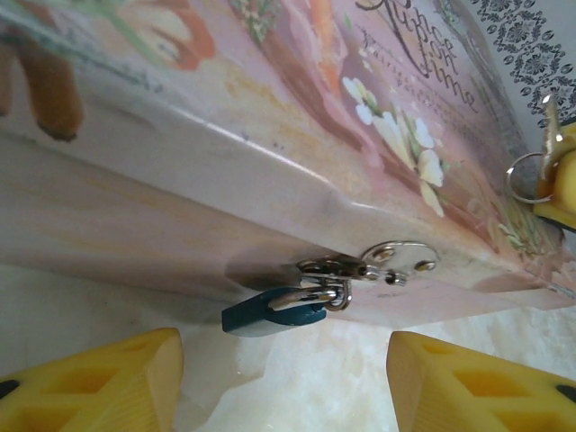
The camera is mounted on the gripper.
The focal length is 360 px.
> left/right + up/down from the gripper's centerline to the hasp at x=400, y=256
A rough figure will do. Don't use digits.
Right: three centimetres / up: three centimetres.
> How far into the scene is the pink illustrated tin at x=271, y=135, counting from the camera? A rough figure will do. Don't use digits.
Five centimetres.
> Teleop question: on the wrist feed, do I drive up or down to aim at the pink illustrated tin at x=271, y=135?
Up.
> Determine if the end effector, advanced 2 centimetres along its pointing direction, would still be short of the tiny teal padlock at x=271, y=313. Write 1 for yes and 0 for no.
0
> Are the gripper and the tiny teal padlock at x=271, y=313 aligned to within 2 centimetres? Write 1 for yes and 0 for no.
1
